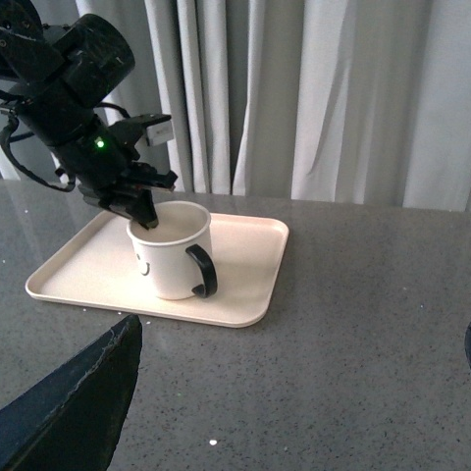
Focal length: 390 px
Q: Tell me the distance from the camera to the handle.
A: 423 mm
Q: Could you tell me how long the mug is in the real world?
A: 118 mm
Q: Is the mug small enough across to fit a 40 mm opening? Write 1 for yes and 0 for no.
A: 0
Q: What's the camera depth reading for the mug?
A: 416 mm
